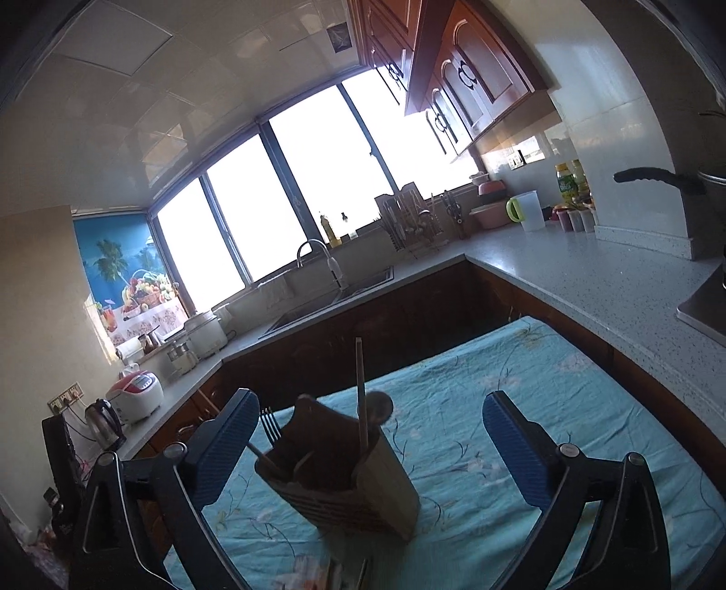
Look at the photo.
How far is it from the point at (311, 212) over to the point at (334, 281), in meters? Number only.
0.554
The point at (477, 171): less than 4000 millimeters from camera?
Yep.
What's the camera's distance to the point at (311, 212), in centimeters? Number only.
188.3
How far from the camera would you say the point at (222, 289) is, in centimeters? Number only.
210.2
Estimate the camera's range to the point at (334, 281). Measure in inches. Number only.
70.6
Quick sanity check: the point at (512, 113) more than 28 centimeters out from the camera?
Yep.
